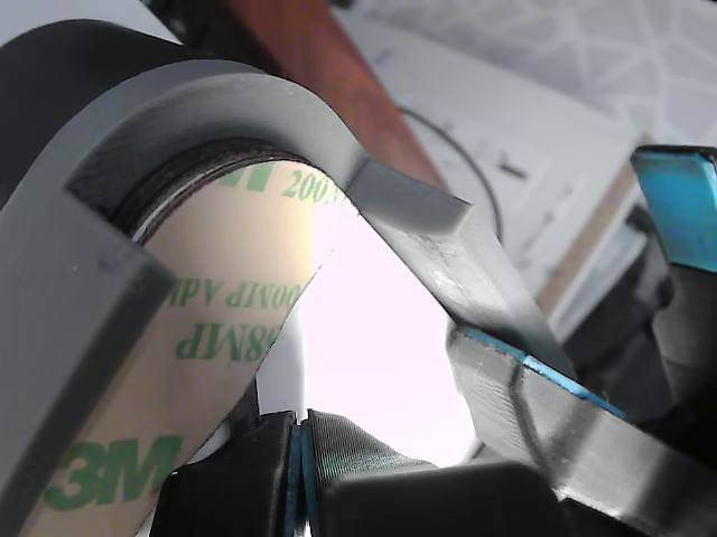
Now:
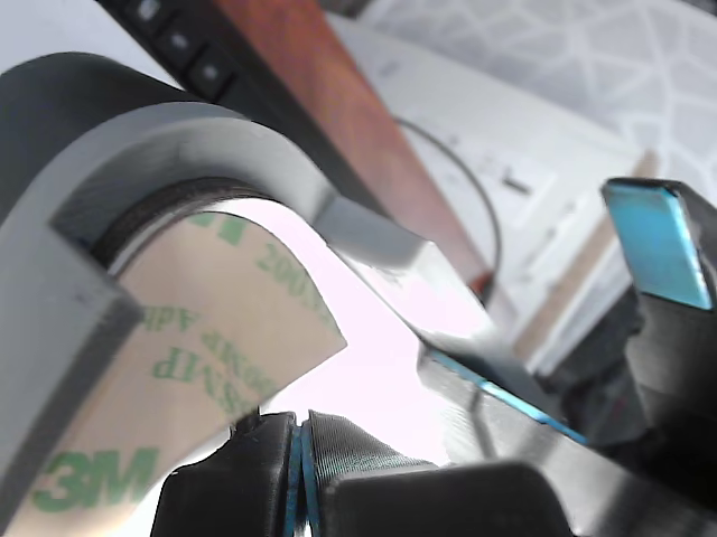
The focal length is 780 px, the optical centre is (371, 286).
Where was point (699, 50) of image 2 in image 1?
[693, 34]
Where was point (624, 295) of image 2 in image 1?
[622, 279]
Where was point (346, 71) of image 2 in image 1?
[345, 54]
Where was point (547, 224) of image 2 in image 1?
[544, 208]
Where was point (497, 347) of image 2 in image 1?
[534, 320]
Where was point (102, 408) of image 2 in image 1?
[123, 392]
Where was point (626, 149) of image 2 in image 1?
[623, 131]
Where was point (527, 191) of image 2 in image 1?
[523, 176]
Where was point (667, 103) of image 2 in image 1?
[661, 86]
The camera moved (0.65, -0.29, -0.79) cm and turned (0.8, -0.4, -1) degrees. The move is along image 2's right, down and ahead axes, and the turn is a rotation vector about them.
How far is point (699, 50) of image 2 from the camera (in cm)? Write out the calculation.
Same point in image 1: (693, 34)
Lens distortion: too large to triangulate
Estimated depth ≈ 204.0 cm
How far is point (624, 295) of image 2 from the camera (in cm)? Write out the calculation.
Same point in image 1: (622, 279)
Lens distortion: too large to triangulate
Estimated depth ≈ 204.2 cm
